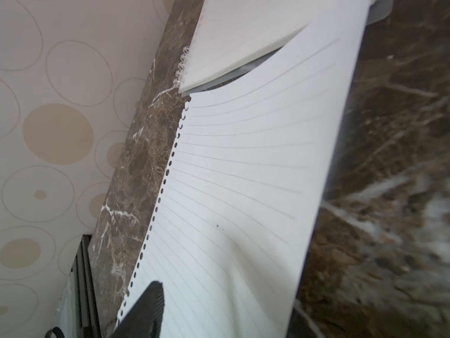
Operator: How far ahead along the tool axis is the small notebook at column 237, row 206 from the TCP? Give it in meters. No need to be exact. Leave out the unit.
Robot: 0.04
Operator: Would you need to slide right to line up with the small notebook at column 237, row 206? True or false?
Robot: true
Operator: Teleop check: in the wrist view, should I jog up or down to line up with the small notebook at column 237, row 206, and how far? Give it in meters. No need to be exact. Leave out the unit. Count up as positive.
Robot: 0.02
